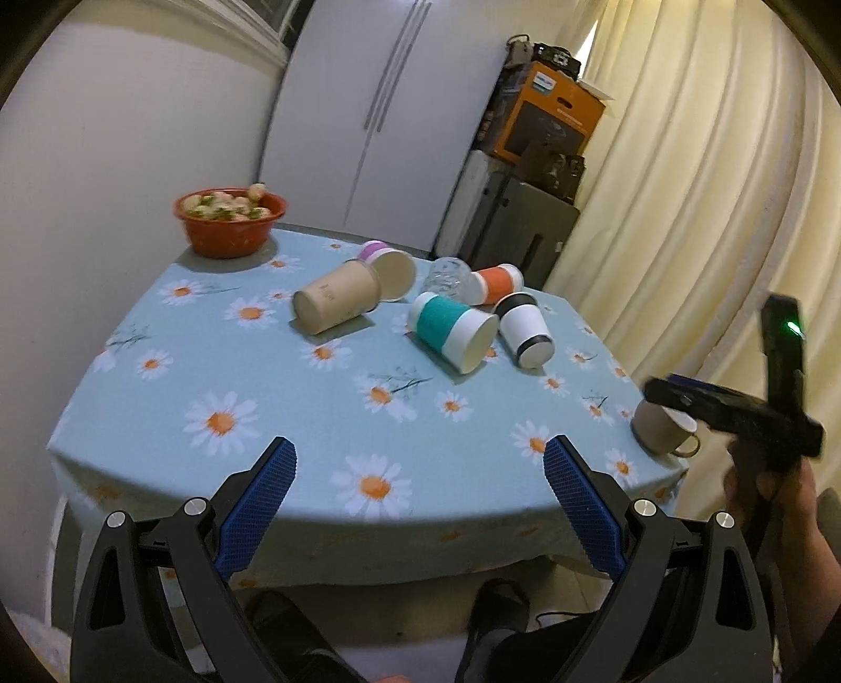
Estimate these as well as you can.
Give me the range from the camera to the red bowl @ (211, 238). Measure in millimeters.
about 357 millimeters
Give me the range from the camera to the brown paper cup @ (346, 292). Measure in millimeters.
about 340 millimeters
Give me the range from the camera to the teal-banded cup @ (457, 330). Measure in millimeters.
about 349 millimeters
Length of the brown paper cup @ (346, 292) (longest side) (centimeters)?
about 10.2 centimeters
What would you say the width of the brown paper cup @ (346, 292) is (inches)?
about 2.2 inches
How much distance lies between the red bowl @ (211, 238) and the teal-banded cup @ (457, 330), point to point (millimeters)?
about 352 millimeters
